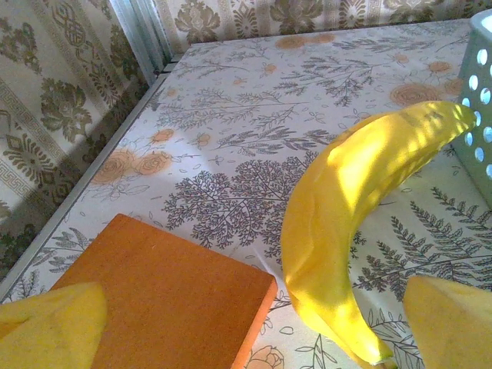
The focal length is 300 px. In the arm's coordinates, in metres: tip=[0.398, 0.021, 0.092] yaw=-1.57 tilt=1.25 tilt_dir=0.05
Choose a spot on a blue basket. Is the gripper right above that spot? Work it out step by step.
Blue basket: pixel (472, 146)
Where the gripper would land: (278, 362)
Error right in the picture ≈ 0.134 m
Error up in the picture ≈ 0.108 m
Picture right, in the arm's axes = (cos(yaw), sin(yaw)) = (cos(-1.57), sin(-1.57)) = (0.001, -1.000)
Picture up, in the arm's axes = (-sin(yaw), cos(yaw)) = (1.000, 0.001)
Move = error right × picture right + error up × picture up = 0.134 × (0.001, -1.000) + 0.108 × (1.000, 0.001) = (0.108, -0.134) m
Target = tip + move = (0.398, 0.021) + (0.108, -0.134) = (0.506, -0.113) m
Length of the move = √(0.108² + (-0.134)²) = 0.172 m
Lined up (within 0.02 m)? 0.172 ≥ 0.02, so no
